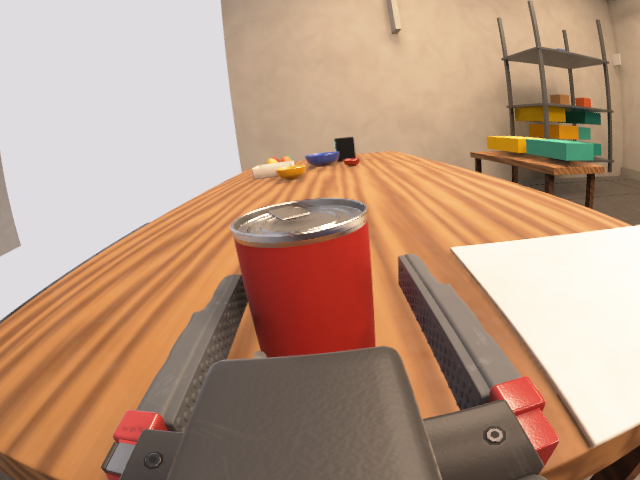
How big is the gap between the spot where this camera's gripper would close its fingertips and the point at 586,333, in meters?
0.208

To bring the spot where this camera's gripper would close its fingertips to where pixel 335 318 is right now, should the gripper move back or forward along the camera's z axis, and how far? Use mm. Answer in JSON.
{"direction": "back", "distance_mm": 39}

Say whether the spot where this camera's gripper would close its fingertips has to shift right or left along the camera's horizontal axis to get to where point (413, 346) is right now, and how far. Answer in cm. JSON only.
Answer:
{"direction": "right", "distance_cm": 6.8}

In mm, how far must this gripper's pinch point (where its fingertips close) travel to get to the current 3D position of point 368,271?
36

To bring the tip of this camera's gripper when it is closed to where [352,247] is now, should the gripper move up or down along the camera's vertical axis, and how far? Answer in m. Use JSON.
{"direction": "up", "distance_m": 0.018}

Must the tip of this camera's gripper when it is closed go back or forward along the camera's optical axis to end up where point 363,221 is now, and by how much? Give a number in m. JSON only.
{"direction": "back", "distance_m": 0.039}

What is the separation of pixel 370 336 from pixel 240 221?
82mm

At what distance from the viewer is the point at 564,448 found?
0.110 meters

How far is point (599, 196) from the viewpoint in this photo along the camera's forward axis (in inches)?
124.95

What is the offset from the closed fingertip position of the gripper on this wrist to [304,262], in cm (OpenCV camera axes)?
(-0.6, -1.2, -4.9)

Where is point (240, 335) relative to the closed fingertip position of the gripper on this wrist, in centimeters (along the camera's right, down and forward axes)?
(-6.9, 6.2, 9.8)

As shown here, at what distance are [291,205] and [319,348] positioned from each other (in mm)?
77

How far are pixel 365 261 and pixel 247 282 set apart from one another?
0.051m

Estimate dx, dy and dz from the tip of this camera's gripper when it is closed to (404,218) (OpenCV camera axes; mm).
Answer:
(145, -58, 376)

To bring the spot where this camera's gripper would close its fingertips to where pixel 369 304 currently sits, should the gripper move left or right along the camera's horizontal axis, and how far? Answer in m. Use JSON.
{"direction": "right", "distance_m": 0.022}

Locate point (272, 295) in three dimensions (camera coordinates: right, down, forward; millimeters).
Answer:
(-19, 22, 125)

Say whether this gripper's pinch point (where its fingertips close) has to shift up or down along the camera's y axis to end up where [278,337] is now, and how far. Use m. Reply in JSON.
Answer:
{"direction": "down", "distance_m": 0.021}

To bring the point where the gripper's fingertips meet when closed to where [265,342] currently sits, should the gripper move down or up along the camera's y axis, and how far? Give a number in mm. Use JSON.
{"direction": "down", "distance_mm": 26}

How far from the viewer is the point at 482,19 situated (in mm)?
3707

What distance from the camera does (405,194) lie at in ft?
2.394
